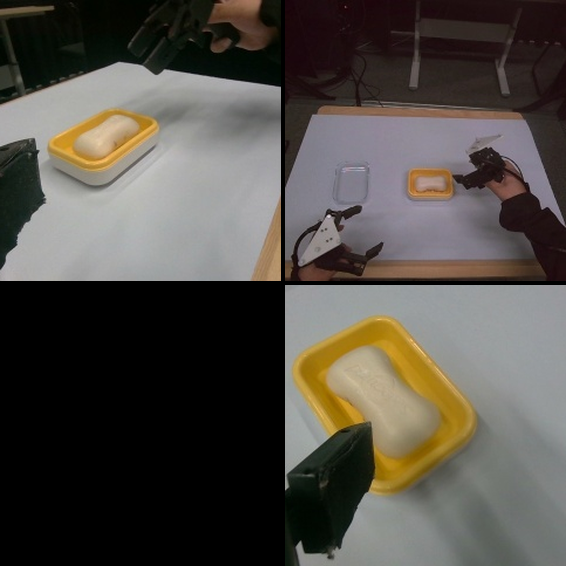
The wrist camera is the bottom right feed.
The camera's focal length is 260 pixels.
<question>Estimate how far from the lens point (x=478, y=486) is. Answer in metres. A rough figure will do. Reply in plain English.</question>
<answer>Point (x=478, y=486) has a depth from the camera of 0.20m.</answer>
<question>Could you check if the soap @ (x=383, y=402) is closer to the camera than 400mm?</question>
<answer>yes</answer>
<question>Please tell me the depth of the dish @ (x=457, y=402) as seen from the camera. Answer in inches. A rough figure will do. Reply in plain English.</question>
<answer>Looking through the camera, the dish @ (x=457, y=402) is about 7in away.</answer>
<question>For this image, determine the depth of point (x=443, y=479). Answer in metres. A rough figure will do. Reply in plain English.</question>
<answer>Point (x=443, y=479) has a depth from the camera of 0.20m.</answer>
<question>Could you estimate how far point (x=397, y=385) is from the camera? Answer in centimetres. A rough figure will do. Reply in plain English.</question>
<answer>From where the picture was taken, point (x=397, y=385) is about 18cm away.</answer>
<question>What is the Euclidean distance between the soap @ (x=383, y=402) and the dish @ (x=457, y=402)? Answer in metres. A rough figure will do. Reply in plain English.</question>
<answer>A straight line from the soap @ (x=383, y=402) to the dish @ (x=457, y=402) would be 0.05m long.</answer>
